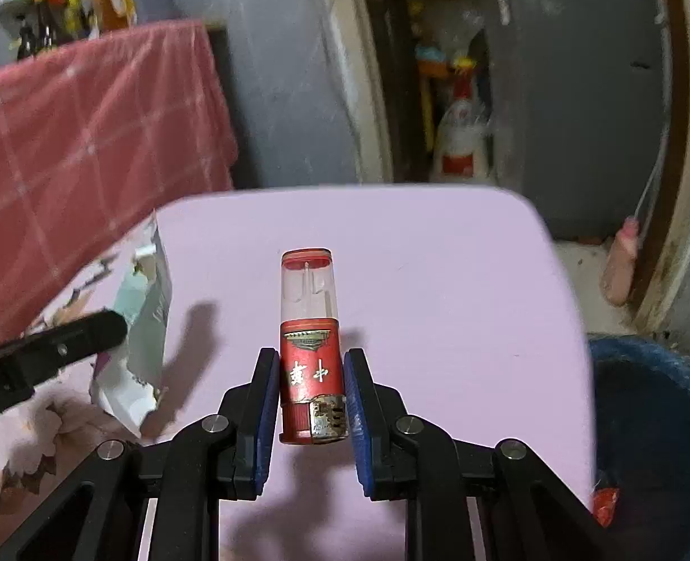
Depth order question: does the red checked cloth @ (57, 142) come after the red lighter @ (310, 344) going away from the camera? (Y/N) Y
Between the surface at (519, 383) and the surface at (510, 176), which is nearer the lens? surface at (519, 383)
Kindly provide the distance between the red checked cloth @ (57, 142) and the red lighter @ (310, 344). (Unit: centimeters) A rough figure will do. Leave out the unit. 37
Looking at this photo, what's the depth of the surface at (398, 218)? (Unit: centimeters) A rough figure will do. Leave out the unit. 28
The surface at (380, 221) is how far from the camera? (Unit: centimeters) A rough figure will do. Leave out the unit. 28
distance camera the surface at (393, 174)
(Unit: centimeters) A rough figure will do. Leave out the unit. 68
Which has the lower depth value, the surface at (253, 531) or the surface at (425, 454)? surface at (425, 454)
